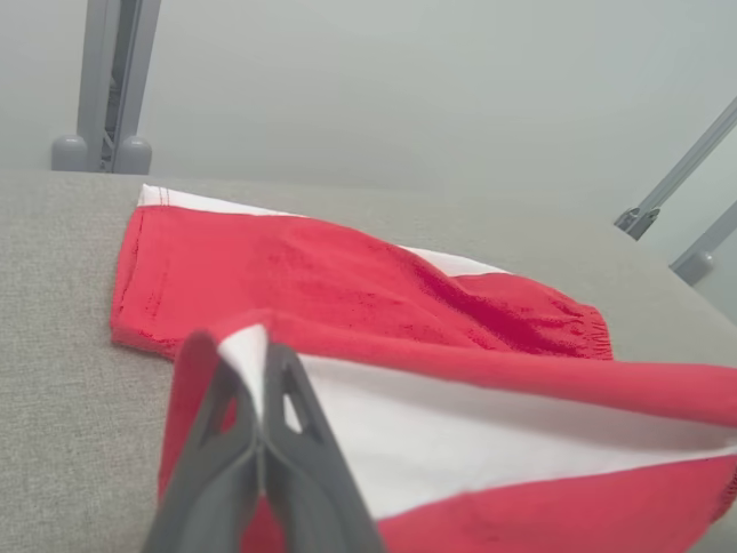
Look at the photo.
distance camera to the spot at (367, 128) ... 79.3 cm
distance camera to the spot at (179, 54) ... 60.9 cm
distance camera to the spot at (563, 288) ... 48.9 cm
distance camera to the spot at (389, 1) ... 68.0 cm
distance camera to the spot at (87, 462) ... 20.2 cm
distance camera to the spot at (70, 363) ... 23.2 cm
